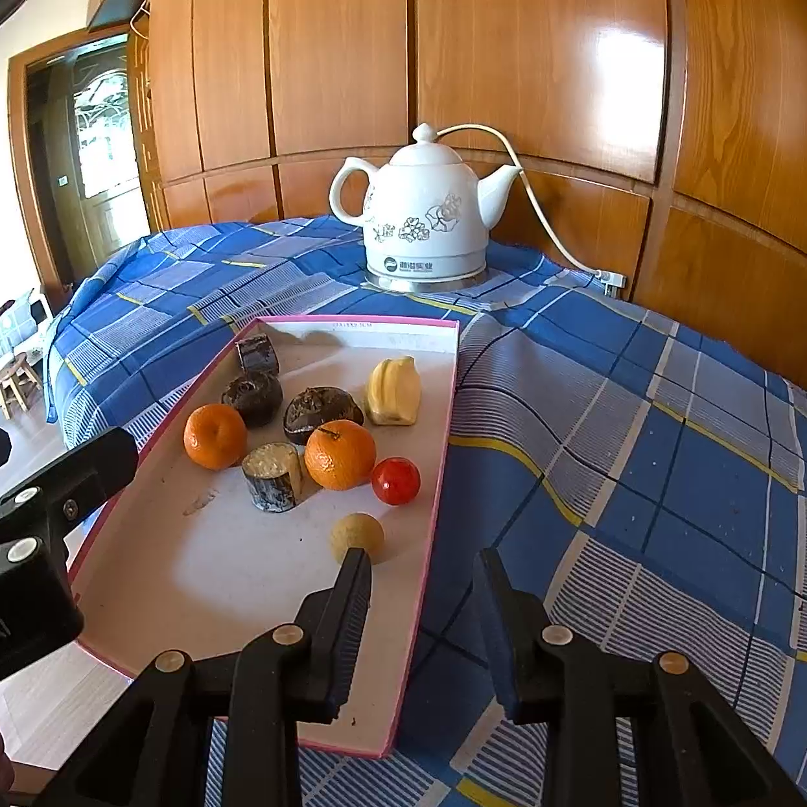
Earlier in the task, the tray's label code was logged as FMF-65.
So how far away from us is the red fruit at (x=396, y=480) in this picture?
~20.5 centimetres
Measured side to side, is the red fruit at (x=396, y=480) larger than 1.4 centimetres?
yep
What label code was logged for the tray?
The label code logged for the tray was FMF-65.
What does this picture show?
It shows black gripper jaws near a shallow box of assorted food-like items, with a white kettle behind it on a blue checked cloth.
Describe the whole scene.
A shallow white box with pink edges holds several food-like items, including two orange fruits and a small shiny red one, on a blue checked cloth. A white teapot-shaped kettle with a flower design stands behind it, in front of wood panelling. Black gripper jaws reach in from the bottom of the view.
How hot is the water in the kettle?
Can't tell from the photo.
